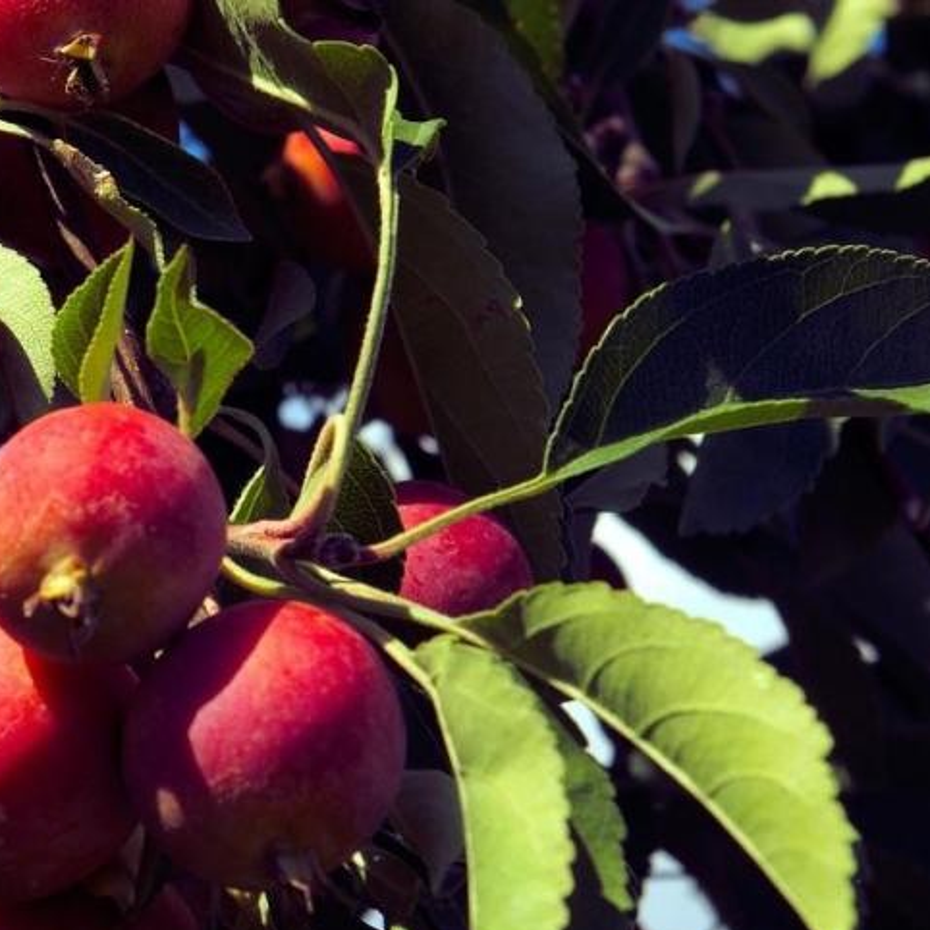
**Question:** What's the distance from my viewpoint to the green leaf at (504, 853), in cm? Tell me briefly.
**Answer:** 37.7 centimetres or so.

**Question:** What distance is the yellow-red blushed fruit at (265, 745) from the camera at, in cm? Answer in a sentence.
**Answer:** It's about 38.8 centimetres away.

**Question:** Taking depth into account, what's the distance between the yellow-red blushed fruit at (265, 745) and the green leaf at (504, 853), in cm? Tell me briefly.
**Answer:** Roughly 3.0 centimetres in a straight line.

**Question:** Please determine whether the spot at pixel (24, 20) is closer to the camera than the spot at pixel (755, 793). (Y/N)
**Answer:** N.

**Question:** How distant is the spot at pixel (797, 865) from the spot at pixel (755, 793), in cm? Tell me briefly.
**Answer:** approx 1.2 centimetres

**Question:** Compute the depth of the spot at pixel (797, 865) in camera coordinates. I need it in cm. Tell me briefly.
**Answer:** Estimated at 37.2 centimetres.

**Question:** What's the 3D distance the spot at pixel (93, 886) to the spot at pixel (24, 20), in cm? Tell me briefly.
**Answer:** roughly 11.8 centimetres

